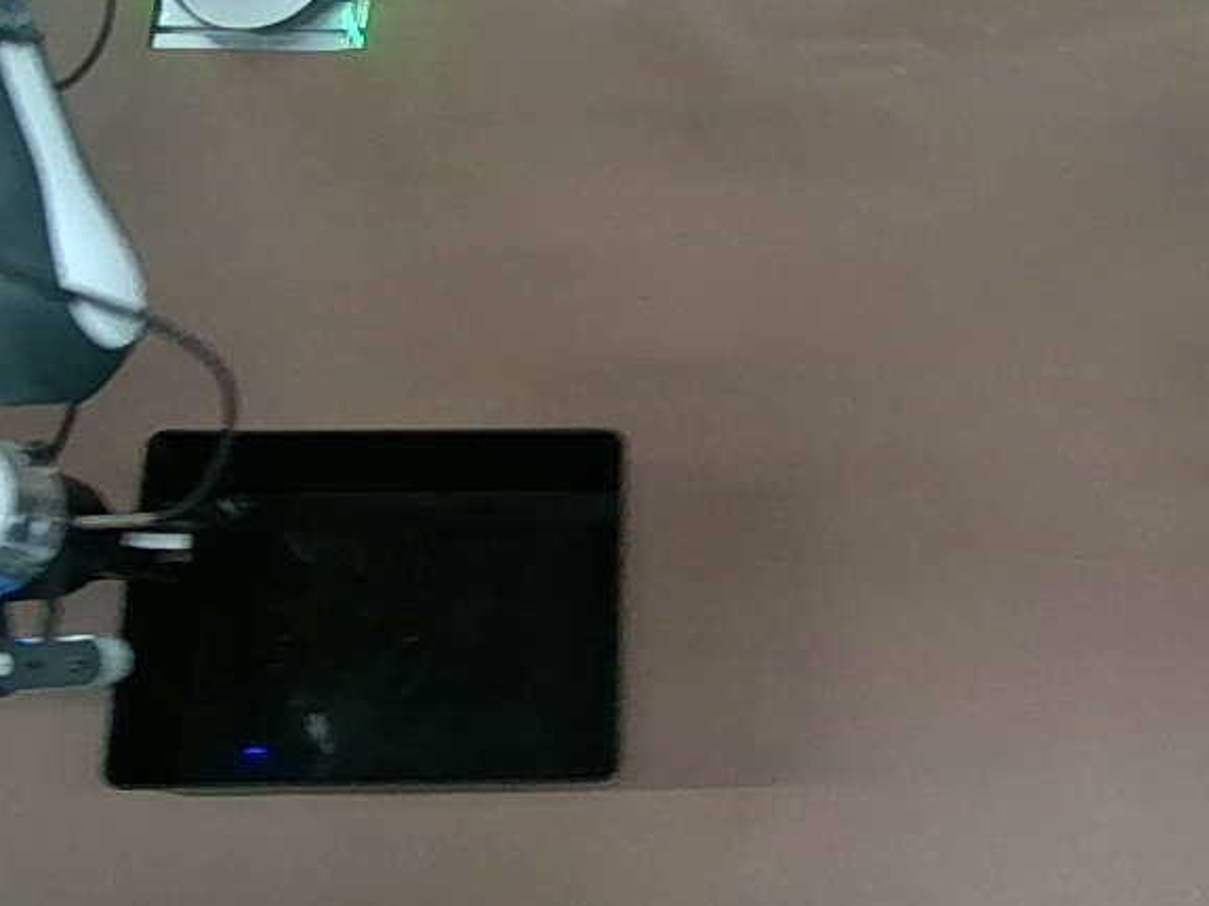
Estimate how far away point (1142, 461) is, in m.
1.128
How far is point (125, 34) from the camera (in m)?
1.263
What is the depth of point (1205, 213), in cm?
120.4
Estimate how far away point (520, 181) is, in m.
1.212
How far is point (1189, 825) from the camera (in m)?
1.034
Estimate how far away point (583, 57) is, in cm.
125.7
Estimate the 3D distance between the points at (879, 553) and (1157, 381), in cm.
28.0
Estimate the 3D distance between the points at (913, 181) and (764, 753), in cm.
52.1
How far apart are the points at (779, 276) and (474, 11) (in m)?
0.395
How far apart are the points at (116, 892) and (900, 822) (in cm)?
58.3
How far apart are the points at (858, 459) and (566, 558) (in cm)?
25.9
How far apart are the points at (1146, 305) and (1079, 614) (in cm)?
28.4
